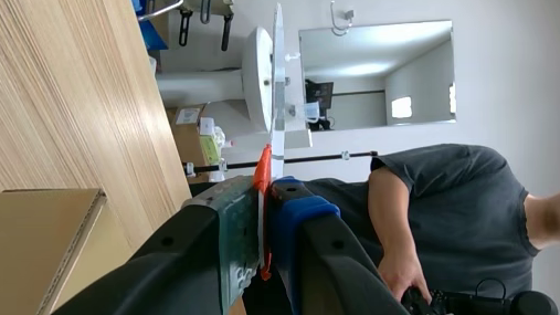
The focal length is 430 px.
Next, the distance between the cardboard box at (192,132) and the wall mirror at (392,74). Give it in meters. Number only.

1.309

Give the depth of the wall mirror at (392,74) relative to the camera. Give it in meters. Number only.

2.661

